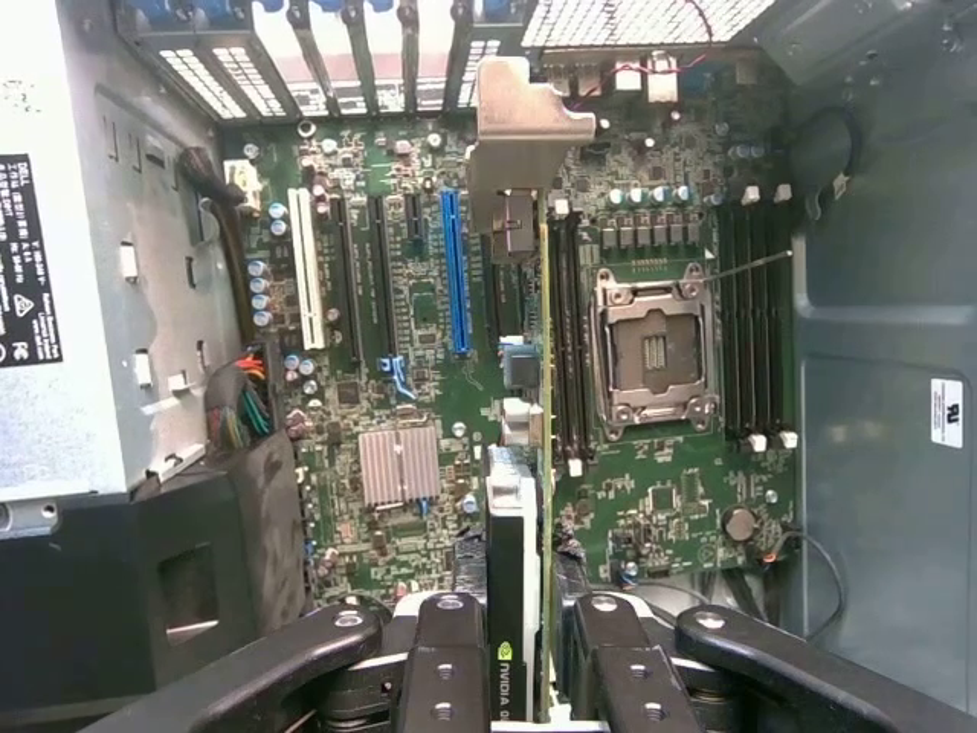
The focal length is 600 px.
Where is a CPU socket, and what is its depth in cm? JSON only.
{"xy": [652, 342], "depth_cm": 36.1}
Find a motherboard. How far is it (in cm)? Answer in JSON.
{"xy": [408, 339], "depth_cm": 34.6}
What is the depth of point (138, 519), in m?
0.196
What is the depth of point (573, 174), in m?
0.347
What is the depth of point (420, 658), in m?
0.087
